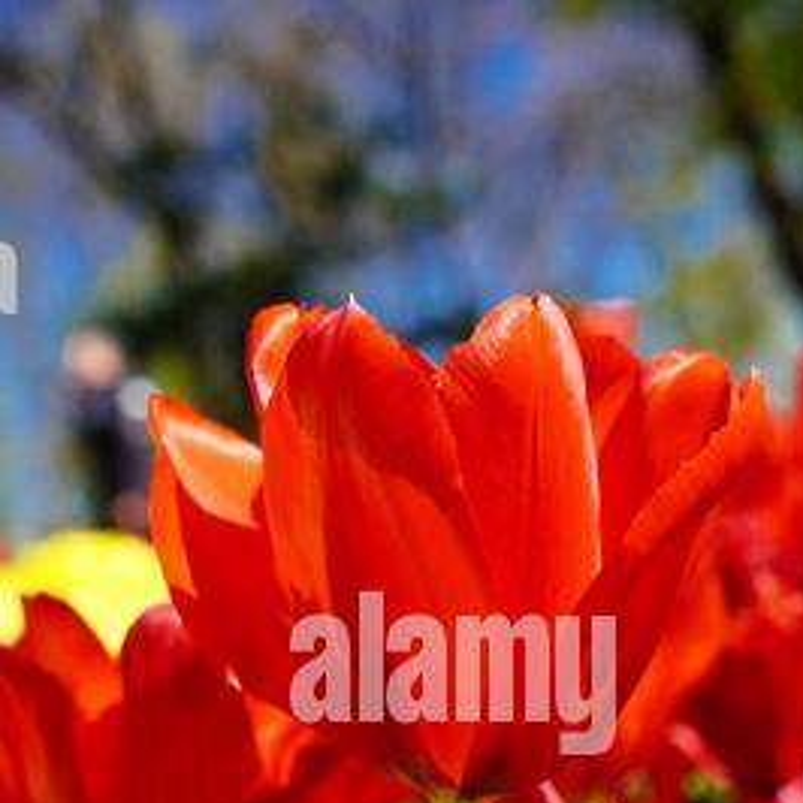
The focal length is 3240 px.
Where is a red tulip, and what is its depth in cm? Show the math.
Position in the image: (448, 502)
Edges: (158, 544), (756, 448)
Size in pixels = sqrt((756 - 158)**2 + (544 - 448)**2) = 606 px
Actual size ~ 7.9 cm
Distance from the camera = focal length * actual size / size in pixels = 3240 * 7.9 / 606 = 42.2 cm
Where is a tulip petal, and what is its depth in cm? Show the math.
Position in the image: (526, 454)
Edges: (505, 303), (550, 614)
Size in pixels = sqrt((550 - 505)**2 + (614 - 303)**2) = 314 px
Actual size ~ 4.1 cm
Distance from the camera = focal length * actual size / size in pixels = 3240 * 4.1 / 314 = 42.3 cm
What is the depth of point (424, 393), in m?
0.421
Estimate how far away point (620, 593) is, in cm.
41.8
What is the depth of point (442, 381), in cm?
42.5
